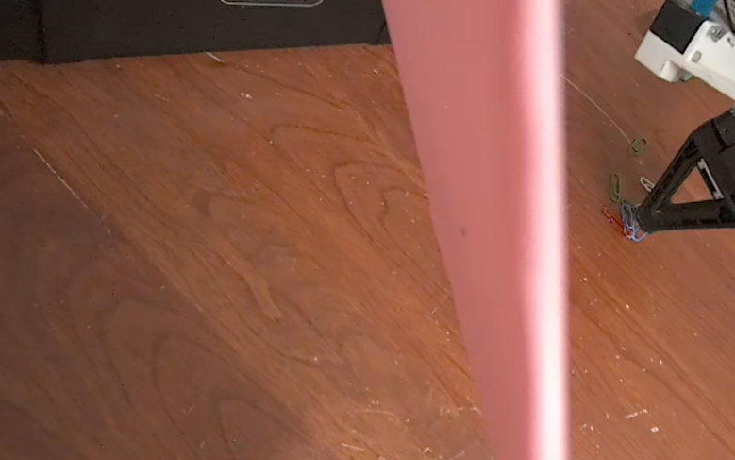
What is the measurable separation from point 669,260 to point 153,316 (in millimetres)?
339

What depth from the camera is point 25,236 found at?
0.341 meters

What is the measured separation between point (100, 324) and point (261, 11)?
17.6 cm

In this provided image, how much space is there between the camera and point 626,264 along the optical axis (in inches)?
16.98

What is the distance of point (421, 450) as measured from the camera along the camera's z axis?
33.3 centimetres

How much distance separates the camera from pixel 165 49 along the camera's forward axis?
0.401 m

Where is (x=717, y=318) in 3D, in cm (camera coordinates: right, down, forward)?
(26.2, 6.5, 43.3)

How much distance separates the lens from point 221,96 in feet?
1.326

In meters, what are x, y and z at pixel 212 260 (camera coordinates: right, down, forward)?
(-0.070, 0.013, 0.356)

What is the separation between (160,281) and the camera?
1.133 feet

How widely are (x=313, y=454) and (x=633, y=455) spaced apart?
0.186 m

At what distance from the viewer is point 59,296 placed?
33.2cm

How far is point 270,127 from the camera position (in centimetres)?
40.4

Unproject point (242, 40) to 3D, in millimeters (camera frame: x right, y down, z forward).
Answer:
(-67, -107, 413)

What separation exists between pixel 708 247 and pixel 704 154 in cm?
11.0

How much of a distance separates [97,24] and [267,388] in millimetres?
189

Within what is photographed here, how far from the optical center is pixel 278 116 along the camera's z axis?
40.8 centimetres
